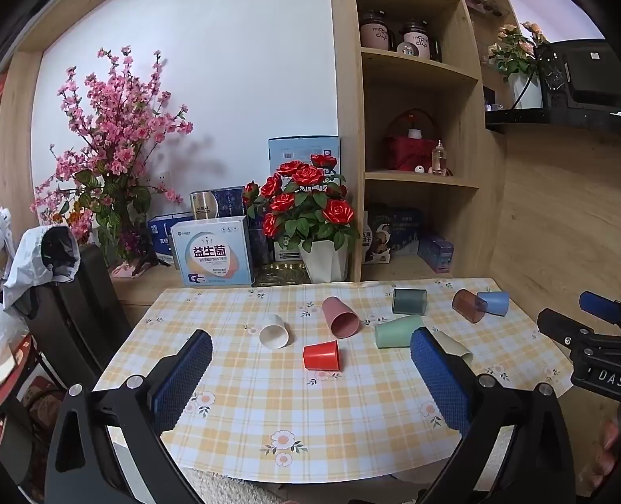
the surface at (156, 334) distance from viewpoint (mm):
542
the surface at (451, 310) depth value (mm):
617
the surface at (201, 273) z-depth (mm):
824
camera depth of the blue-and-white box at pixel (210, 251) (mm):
795
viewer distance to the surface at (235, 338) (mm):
552
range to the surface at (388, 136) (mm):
830
